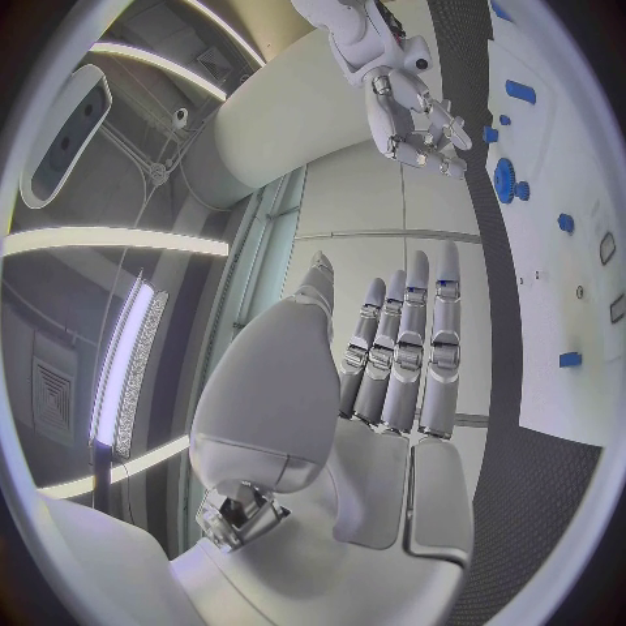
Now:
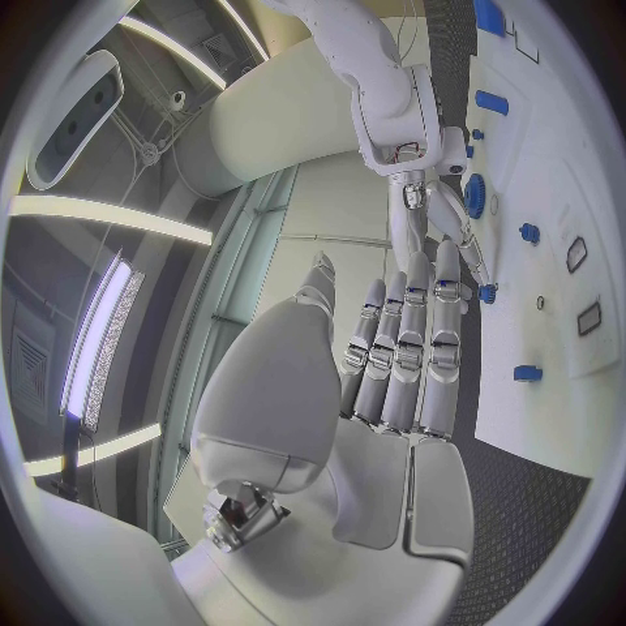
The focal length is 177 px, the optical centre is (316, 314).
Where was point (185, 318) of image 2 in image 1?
[208, 330]
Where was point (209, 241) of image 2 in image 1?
[225, 252]
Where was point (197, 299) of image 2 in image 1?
[218, 310]
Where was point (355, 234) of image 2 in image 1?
[372, 226]
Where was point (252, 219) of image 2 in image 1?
[265, 225]
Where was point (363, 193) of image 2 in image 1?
[375, 184]
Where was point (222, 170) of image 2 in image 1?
[231, 180]
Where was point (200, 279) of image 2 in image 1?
[219, 290]
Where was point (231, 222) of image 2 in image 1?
[245, 230]
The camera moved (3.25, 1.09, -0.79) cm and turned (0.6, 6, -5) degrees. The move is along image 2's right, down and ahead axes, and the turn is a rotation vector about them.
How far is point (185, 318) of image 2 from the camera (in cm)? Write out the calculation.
Same point in image 1: (208, 330)
Lens distortion: too large to triangulate
Depth ≈ 161.6 cm
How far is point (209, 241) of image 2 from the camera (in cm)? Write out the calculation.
Same point in image 1: (225, 252)
Lens distortion: too large to triangulate
Depth ≈ 141.4 cm
